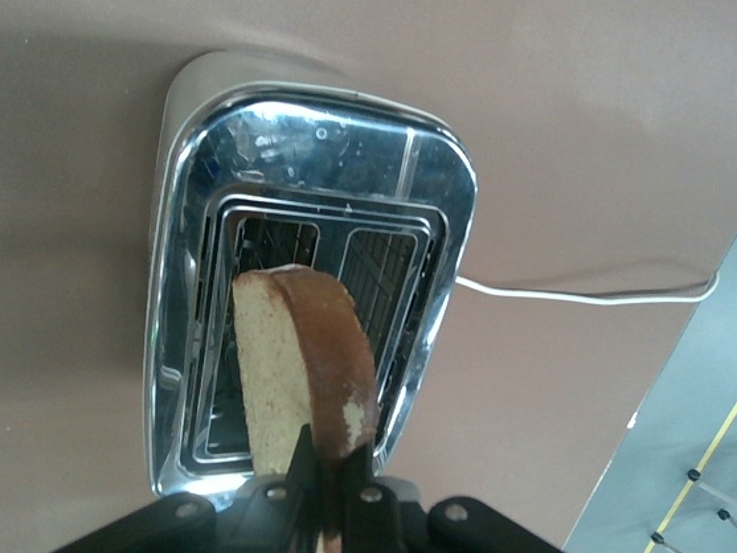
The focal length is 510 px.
Estimate the distance from the camera to the bread @ 297,368. 15.8 cm
How far into the scene is the spot at 443,35, counting from the camera? 40.1 cm
How much more depth does the spot at 725,58 have than the spot at 476,524? 40.2 cm
